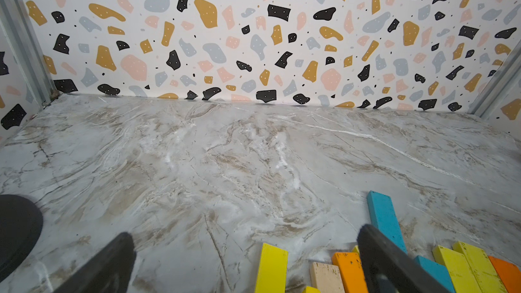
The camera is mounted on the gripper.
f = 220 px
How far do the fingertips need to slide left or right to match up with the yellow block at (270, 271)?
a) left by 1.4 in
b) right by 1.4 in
b
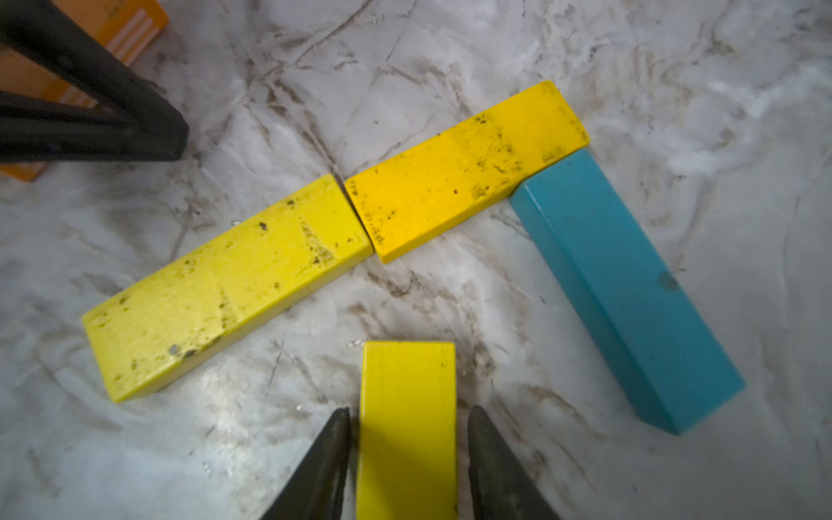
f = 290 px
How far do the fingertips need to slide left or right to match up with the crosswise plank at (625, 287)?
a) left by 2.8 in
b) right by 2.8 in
b
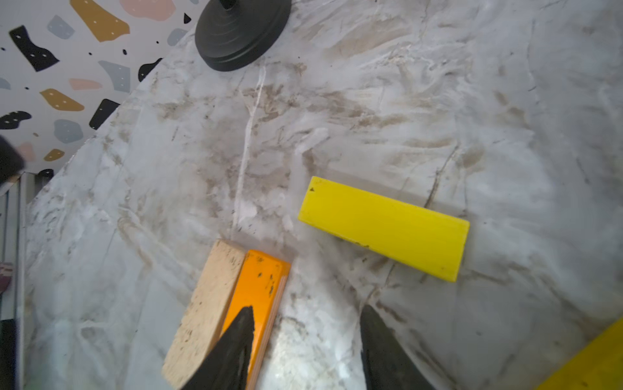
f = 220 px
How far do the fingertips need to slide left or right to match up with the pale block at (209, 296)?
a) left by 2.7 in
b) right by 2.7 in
a
